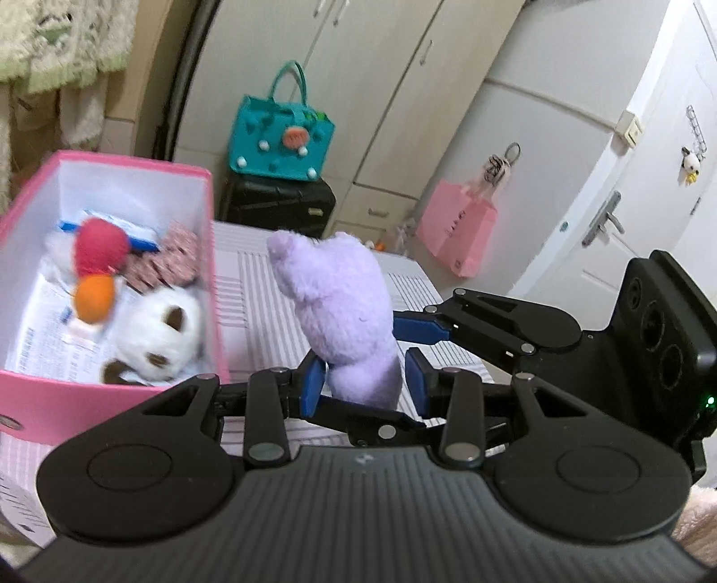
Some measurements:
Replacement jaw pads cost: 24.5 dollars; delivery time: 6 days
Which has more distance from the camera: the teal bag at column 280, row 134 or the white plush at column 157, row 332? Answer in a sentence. Between the white plush at column 157, row 332 and the teal bag at column 280, row 134, the one lying at greater depth is the teal bag.
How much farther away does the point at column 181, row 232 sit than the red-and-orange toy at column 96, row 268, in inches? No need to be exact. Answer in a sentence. Relative to the camera, the point at column 181, row 232 is deeper than the red-and-orange toy at column 96, row 268 by 4 inches.
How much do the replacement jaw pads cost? The replacement jaw pads cost 24.5 dollars.
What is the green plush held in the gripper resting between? The plush is purple; it's between the jaws.
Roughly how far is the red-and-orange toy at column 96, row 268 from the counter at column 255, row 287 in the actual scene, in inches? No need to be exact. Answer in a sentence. Measured point to point, the red-and-orange toy at column 96, row 268 and the counter at column 255, row 287 are 8 inches apart.
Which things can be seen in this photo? Gripper, soft toys, box, scrunchie, bags, cabinets, door.
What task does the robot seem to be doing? It seems to be moving a soft toy into or out of a box.
